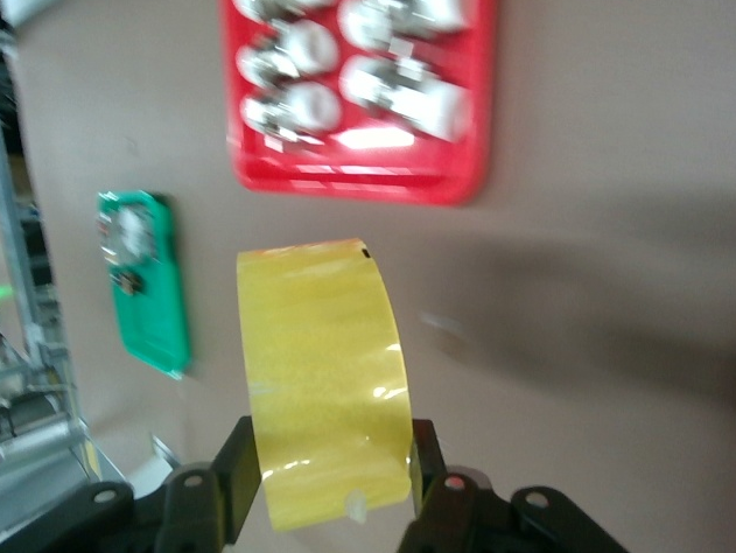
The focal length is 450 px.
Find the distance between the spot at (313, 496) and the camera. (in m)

0.137 metres.

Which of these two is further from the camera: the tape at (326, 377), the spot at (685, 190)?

The spot at (685, 190).

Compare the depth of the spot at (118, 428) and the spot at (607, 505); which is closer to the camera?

The spot at (607, 505).

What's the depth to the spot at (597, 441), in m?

0.350 metres.

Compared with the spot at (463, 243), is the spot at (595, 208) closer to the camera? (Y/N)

Y.

